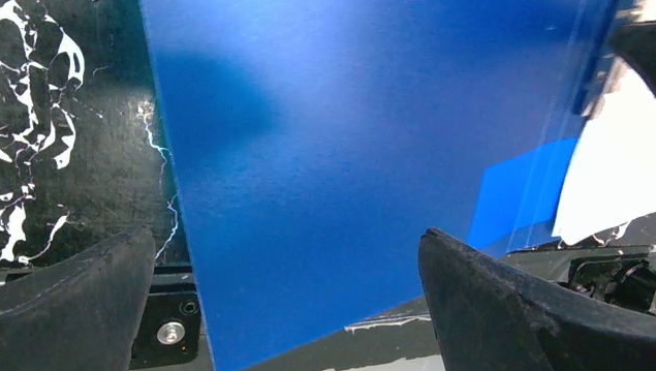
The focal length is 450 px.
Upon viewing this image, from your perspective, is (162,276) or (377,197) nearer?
(377,197)

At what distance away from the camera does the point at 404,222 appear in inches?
10.95

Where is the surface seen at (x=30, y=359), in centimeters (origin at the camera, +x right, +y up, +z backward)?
(-5.4, -3.1, -7.6)

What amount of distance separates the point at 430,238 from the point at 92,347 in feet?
0.327

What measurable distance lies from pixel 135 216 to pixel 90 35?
116 millimetres

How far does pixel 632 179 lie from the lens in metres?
0.360

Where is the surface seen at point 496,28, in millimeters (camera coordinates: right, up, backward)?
(88, 83, -242)

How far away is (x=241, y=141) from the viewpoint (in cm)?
20.2

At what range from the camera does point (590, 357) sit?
6.9 centimetres

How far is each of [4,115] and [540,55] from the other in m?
0.306

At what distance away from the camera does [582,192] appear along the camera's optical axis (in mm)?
348

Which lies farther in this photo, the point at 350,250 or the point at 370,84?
the point at 350,250

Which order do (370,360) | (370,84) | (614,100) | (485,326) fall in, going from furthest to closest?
(370,360) > (614,100) > (370,84) > (485,326)

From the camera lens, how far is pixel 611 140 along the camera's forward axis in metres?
0.327

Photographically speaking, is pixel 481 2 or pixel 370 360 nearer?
pixel 481 2

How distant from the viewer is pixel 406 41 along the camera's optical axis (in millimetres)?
220

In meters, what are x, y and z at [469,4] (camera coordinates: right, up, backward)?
(0.070, 0.090, -0.227)

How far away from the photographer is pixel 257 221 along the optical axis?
0.226 meters

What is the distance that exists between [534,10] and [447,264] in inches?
7.28

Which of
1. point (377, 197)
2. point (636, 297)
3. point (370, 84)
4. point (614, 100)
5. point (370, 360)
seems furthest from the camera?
point (636, 297)

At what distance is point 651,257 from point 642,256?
0.021m

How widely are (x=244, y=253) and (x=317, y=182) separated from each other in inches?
2.09

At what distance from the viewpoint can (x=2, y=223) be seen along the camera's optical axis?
0.830ft
